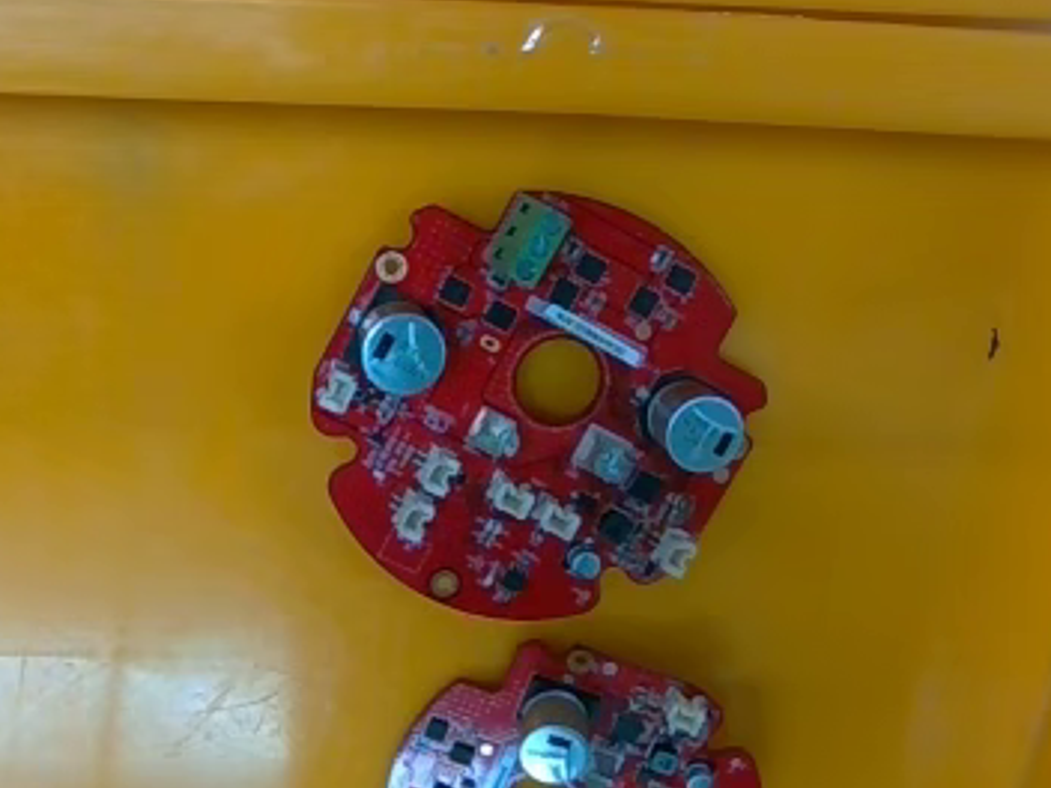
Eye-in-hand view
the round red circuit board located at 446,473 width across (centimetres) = 9.1
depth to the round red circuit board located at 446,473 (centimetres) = 24.4
